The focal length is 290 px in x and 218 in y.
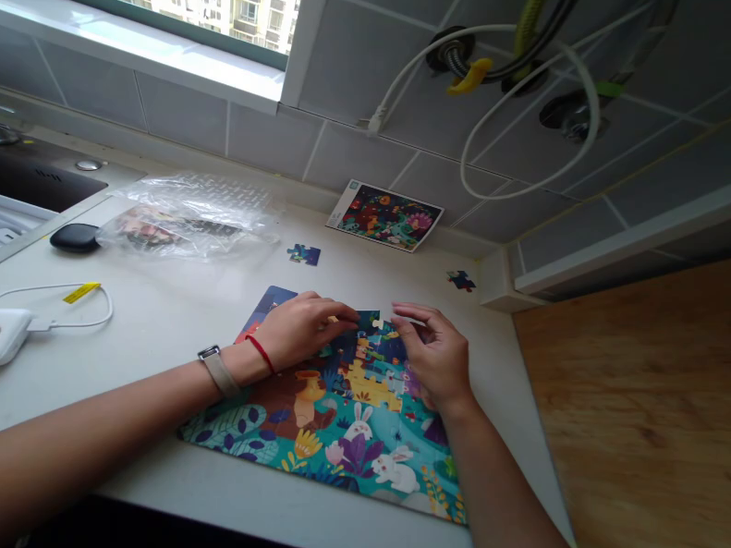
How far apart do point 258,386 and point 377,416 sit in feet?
0.477

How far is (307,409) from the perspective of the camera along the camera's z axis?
13.43 inches

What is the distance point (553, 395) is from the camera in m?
0.462

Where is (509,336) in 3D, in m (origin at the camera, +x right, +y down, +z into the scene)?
(0.229, 0.131, 0.544)

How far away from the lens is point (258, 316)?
374mm

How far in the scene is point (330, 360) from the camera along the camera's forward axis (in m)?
0.382

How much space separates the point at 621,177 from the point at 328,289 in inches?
17.83

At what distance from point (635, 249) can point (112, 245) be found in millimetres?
678

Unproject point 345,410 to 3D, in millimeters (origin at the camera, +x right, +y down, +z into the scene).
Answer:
(-27, 203, 356)

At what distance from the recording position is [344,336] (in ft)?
1.338

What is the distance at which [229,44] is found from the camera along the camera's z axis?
37.0 cm

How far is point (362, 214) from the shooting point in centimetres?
51.3

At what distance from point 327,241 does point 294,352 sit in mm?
276

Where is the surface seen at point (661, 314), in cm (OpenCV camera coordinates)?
(33.2, 5.7, 40.4)

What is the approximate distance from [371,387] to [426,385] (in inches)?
2.73

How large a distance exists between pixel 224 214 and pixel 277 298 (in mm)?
179

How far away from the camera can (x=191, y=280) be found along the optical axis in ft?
1.218

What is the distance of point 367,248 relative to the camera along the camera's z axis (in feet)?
1.800
